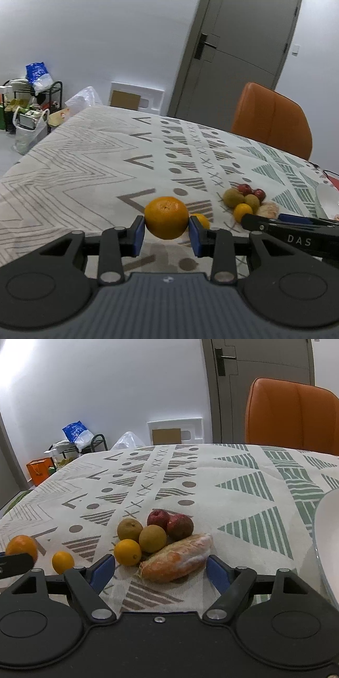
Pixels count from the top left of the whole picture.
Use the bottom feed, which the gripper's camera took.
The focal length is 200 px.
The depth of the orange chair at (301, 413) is 19.7 inches.
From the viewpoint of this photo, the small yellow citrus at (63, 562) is 6.4 inches away.
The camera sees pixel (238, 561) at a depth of 6.3 inches.
